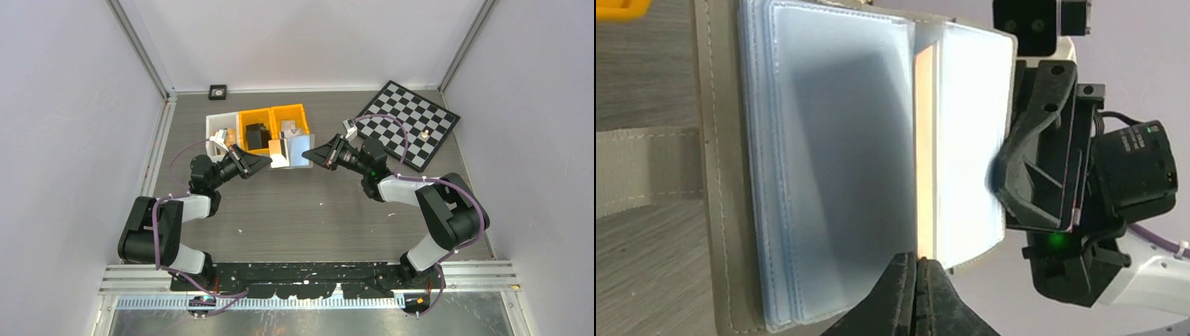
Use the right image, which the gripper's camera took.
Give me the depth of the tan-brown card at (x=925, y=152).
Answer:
Depth: 6.8 inches.
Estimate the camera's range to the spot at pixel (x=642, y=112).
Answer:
Its depth is about 12.3 inches.
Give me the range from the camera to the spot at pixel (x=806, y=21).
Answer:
Somewhere near 6.0 inches.
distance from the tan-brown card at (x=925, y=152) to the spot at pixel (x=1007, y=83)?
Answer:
It's about 3.3 inches.
